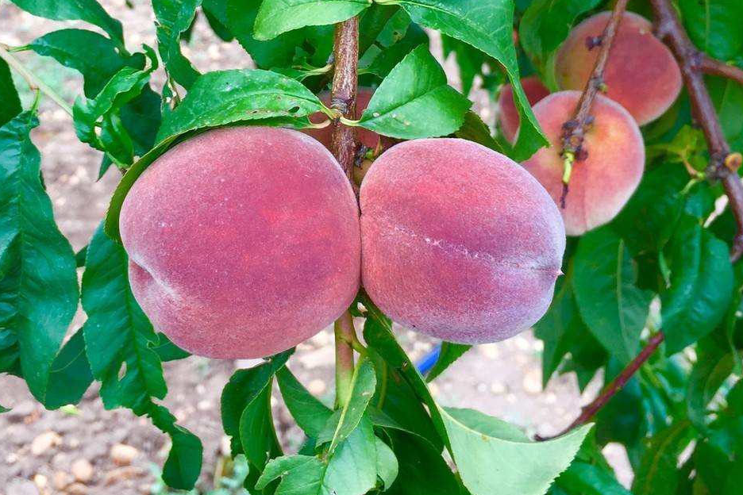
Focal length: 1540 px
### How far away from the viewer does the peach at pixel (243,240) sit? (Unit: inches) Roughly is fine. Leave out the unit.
19

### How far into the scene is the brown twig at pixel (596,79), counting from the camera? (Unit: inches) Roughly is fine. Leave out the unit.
28

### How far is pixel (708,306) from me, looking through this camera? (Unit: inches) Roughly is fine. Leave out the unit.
28

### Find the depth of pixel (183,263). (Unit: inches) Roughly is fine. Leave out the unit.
19

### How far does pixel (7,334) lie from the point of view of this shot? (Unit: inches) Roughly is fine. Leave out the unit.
21

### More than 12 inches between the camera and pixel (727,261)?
Yes.

